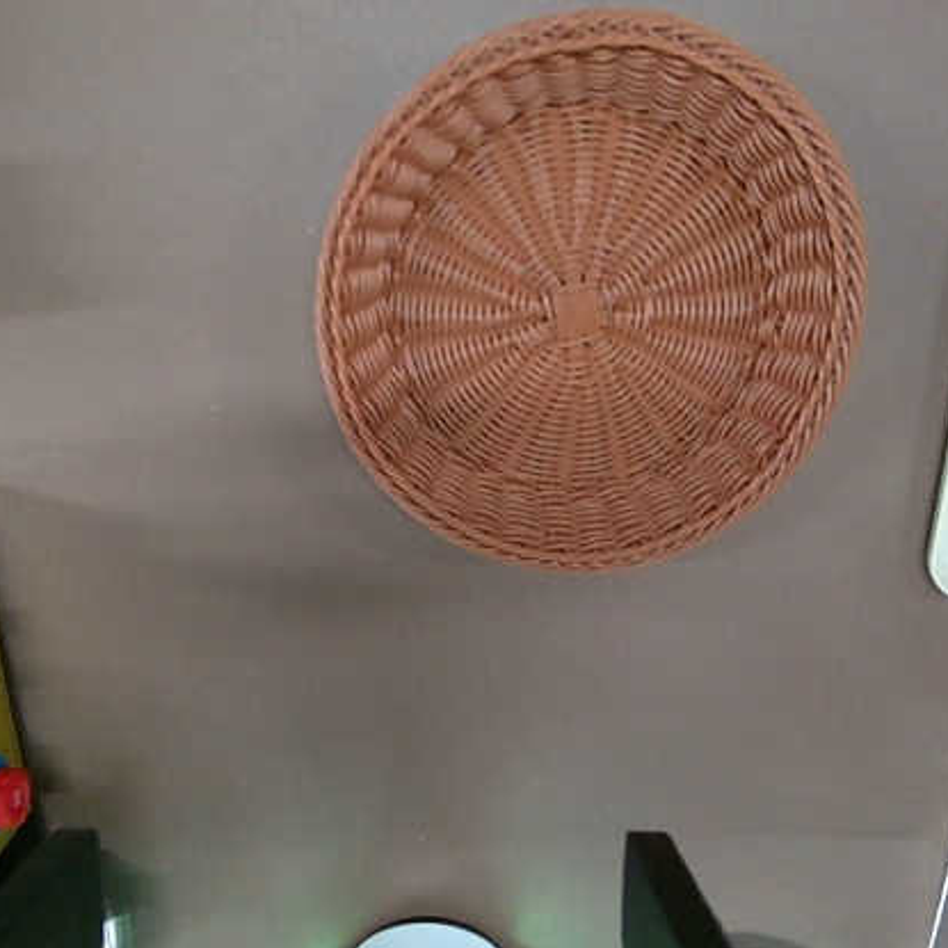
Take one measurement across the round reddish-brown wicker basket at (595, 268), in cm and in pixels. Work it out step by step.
Actual span ~ 28.6 cm
Edge pixels: (318, 291), (862, 291)
Span in the image = 862 - 318 = 544 px
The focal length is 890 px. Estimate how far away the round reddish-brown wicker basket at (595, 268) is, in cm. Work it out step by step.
Distance = focal length * actual span / span in the image = 890 * 28.6 / 544 = 46.8 cm
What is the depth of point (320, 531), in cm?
59.1
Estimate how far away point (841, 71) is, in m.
0.47
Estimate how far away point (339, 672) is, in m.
0.63
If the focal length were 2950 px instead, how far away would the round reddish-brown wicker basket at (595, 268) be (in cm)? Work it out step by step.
Distance = focal length * actual span / span in the image = 2950 * 28.6 / 544 = 155.1 cm
